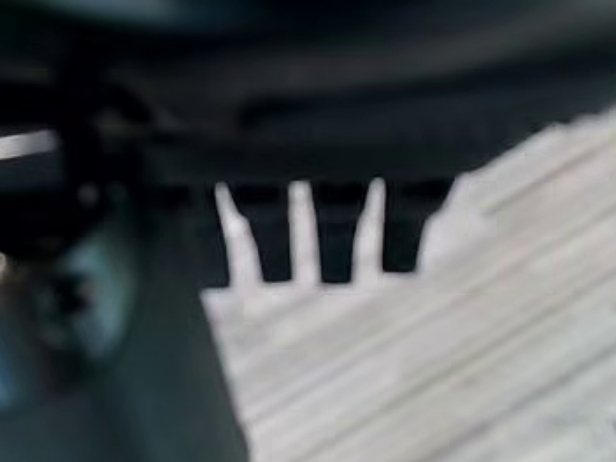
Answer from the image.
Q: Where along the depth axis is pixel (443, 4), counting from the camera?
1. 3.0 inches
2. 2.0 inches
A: 2
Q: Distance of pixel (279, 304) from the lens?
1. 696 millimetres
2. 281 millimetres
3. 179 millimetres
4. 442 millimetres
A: 1
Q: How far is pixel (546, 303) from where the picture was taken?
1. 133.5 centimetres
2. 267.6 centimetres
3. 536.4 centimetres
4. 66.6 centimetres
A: 4
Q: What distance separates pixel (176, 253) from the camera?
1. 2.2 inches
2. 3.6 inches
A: 2
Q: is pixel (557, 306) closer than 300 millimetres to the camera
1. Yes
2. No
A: 2
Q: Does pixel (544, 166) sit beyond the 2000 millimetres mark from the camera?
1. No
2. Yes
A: 1
